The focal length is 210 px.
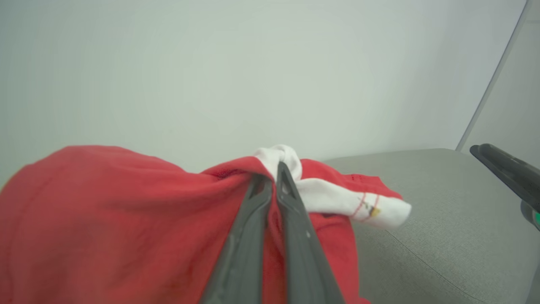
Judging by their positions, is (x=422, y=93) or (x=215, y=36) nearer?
(x=215, y=36)

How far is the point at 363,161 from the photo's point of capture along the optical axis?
694 mm

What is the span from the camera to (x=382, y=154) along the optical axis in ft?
2.581

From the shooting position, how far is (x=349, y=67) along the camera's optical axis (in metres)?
0.622

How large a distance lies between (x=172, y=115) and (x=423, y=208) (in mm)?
612

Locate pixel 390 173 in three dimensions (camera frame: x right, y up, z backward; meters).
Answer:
(0.360, -0.082, -0.616)

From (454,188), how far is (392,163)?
18.2 cm

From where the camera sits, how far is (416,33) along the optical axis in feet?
2.229

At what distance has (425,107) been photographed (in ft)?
3.118

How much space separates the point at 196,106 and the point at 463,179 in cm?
86.8

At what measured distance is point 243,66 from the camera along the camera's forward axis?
0.469 m

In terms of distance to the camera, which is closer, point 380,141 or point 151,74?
point 151,74

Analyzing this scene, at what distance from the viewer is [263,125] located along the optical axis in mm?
568

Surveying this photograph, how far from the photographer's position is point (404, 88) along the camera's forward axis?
0.794 metres

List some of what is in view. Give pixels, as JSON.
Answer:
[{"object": "clothing", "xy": [109, 219]}]

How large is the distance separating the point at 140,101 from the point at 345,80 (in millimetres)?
557

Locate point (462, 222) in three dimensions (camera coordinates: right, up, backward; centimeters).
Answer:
(43.7, -17.3, -45.2)

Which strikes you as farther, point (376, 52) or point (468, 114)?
point (468, 114)
